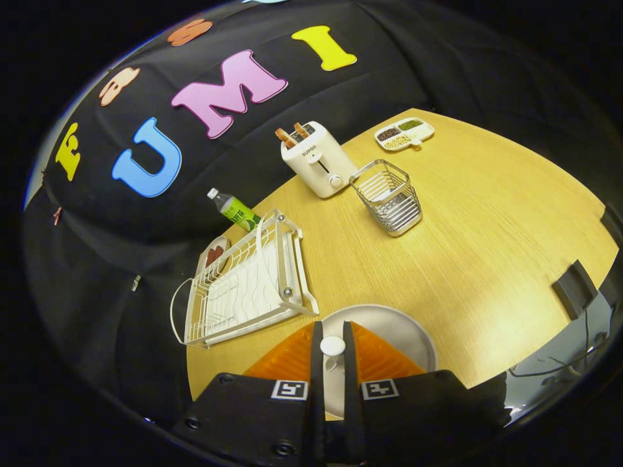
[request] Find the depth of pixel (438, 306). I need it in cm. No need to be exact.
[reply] 22
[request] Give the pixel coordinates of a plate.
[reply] (398, 328)
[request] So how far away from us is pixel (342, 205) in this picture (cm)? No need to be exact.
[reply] 46
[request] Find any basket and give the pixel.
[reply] (388, 196)
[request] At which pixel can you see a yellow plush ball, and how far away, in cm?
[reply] Not found.
